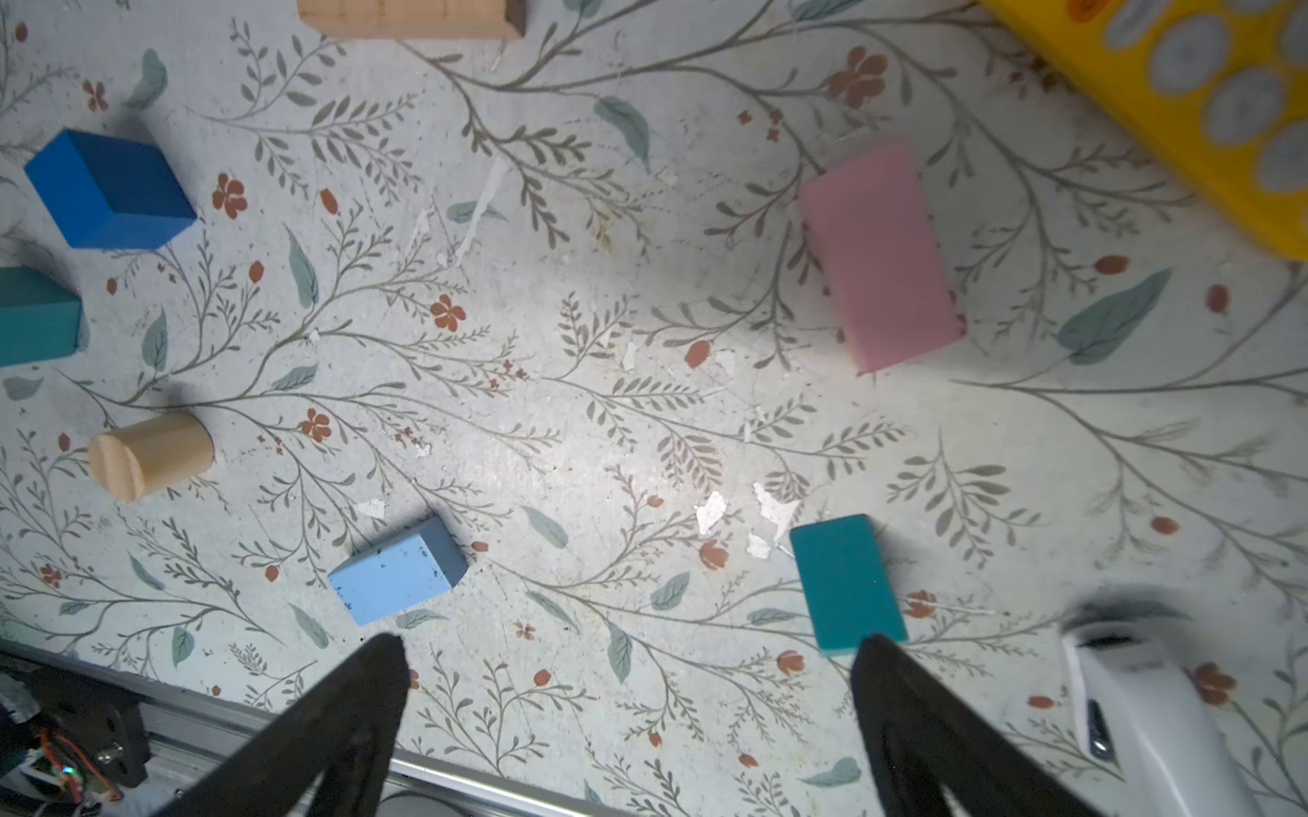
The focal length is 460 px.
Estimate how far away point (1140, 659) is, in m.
0.148
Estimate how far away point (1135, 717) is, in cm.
14.3
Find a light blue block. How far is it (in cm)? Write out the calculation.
Location: (411, 568)
Endpoints: (343, 601), (457, 546)
Size in pixels = √((457 − 343)² + (601 − 546)²) = 127 px
True size ≈ 6.2 cm
Depth = focal length × true size / size in pixels = 460 × 6.2 / 127 = 22.5 cm
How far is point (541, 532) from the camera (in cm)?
20.5
